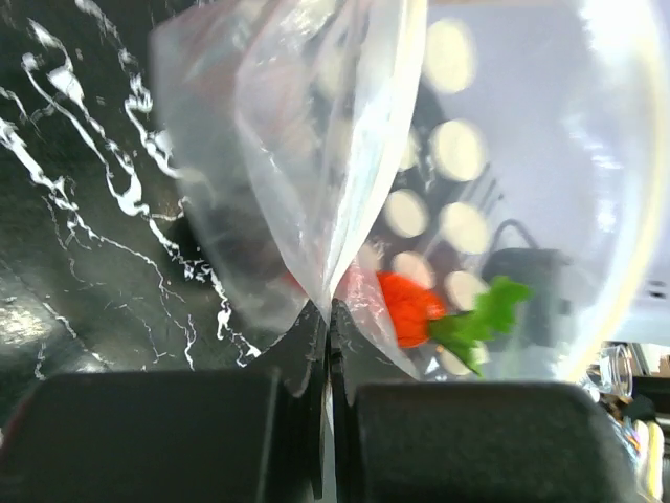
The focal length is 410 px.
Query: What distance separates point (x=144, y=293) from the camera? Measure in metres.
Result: 0.259
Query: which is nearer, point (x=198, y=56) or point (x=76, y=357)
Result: point (x=76, y=357)
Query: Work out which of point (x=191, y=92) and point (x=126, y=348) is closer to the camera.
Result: point (x=126, y=348)
